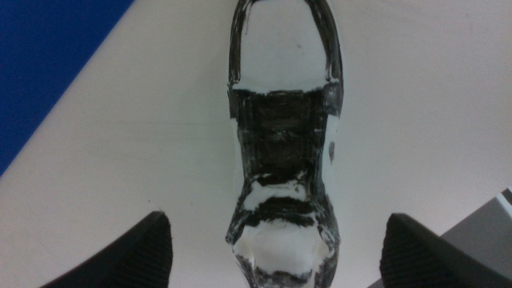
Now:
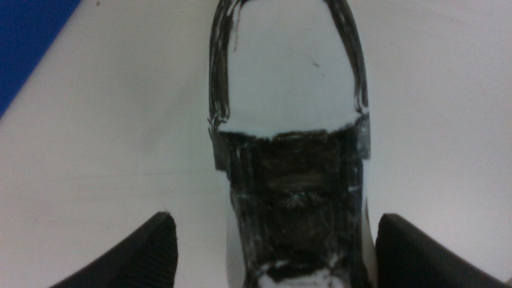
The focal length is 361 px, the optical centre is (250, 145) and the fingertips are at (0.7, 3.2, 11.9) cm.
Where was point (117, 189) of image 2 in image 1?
[158, 134]
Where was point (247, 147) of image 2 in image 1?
[250, 99]
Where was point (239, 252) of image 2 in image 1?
[241, 168]
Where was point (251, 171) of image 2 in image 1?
[251, 115]
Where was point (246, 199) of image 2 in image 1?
[247, 133]
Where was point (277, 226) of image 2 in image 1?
[266, 152]
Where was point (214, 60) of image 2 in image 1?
[232, 40]
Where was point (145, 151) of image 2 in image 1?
[181, 107]
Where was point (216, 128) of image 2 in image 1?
[231, 87]
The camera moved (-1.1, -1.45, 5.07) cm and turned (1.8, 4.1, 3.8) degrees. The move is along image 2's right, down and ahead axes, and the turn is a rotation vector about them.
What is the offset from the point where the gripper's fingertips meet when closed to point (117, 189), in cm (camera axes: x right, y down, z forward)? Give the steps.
Same point in image 1: (158, 134)
Lens distortion: small
With the camera's turn undone = (158, 134) rotated by (-1.8, -4.1, -3.8) degrees = (130, 152)
Disparity in y = 152 - 189 = -37 px
Pixels from centre = 152 - 145 = 7 px
Depth = (focal length × move down - pixels from centre × move ahead) / disparity = (361 × (-1.45) - 7 × 5.07) / (-37) = (-523.45 - 35.49) / (-37) = -558.94 / (-37) = 15.1 cm
Right of the camera = (x - centre x) × depth / focal length = (117 - 250) × 15.1 / 361 = -5.6 cm
Down from the camera = (y - centre y) × depth / focal length = (189 - 145) × 15.1 / 361 = 1.8 cm
From the fingertips = (right, down, depth) - fingertips = (-5.6, 1.8, 15.1) - (0.7, 3.2, 11.9) = (-6.3, -1.4, 3.2) cm
Would the fingertips close on that exact spot? no
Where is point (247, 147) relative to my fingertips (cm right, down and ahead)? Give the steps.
Same point in image 1: (250, 99)
Lens distortion: small
With the camera's turn undone = (250, 99) rotated by (-1.8, -4.1, -3.8) degrees = (222, 111)
Disparity in y = 111 - 147 = -36 px
Pixels from centre = 111 - 145 = -34 px
Depth = (focal length × move down - pixels from centre × move ahead) / disparity = (361 × (-1.45) - (-34) × 5.07) / (-36) = (-523.45 - (-172.38)) / (-36) = -351.07 / (-36) = 9.8 cm
Right of the camera = (x - centre x) × depth / focal length = (247 - 250) × 9.8 / 361 = -0.1 cm
Down from the camera = (y - centre y) × depth / focal length = (147 - 145) × 9.8 / 361 = 0.1 cm
From the fingertips = (right, down, depth) - fingertips = (-0.1, 0.1, 9.8) - (0.7, 3.2, 11.9) = (-0.8, -3.1, -2.1) cm
Would the fingertips close on that exact spot? no
